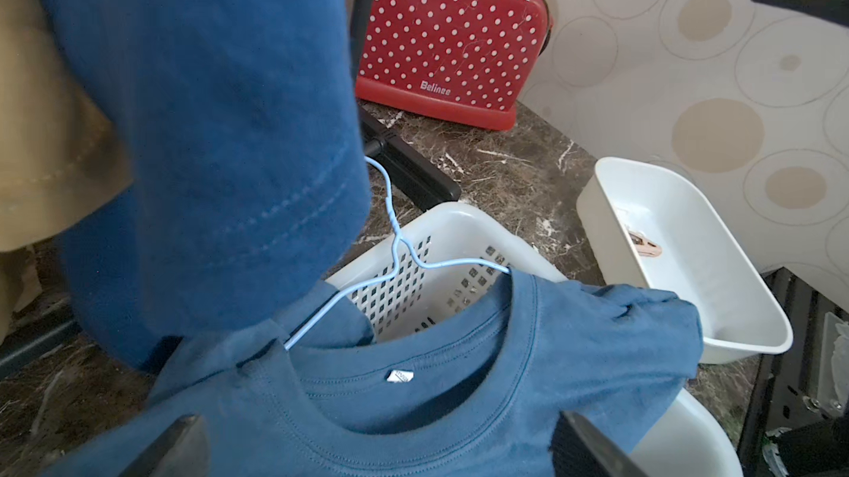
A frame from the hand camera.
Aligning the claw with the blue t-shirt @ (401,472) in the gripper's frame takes 1.1 centimeters right and 12.9 centimeters down.
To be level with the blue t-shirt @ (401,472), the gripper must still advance 7.1 centimeters.
